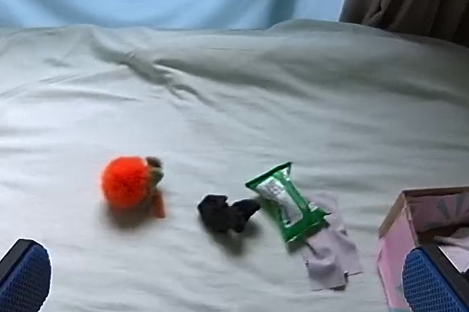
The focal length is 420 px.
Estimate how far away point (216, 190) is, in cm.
61.6
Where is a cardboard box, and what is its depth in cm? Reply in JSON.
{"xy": [424, 211], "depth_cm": 53.8}
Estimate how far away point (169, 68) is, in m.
0.760
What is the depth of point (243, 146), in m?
0.680
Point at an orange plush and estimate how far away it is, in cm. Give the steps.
Location: (131, 180)
Endpoints: (101, 187), (156, 187)
Size in pixels = 156 - 101 = 55 px
Real size ≈ 7.4 cm
Distance from the camera = focal length · real size / size in pixels = 420 · 7.4 / 55 = 56.5 cm
